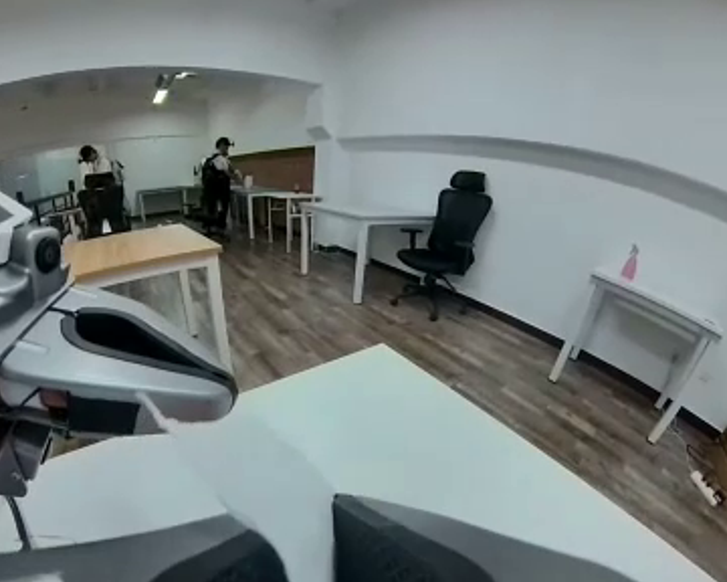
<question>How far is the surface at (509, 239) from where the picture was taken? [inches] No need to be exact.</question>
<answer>Approximately 89 inches</answer>
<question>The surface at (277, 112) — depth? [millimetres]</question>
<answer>Approximately 4291 millimetres</answer>
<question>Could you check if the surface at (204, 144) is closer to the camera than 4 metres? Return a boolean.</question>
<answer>False</answer>
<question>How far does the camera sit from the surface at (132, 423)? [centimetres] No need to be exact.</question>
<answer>Approximately 10 centimetres</answer>
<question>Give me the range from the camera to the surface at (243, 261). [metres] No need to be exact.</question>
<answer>Approximately 3.35 metres</answer>
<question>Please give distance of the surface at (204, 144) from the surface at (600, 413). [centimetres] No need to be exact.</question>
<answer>Approximately 711 centimetres</answer>
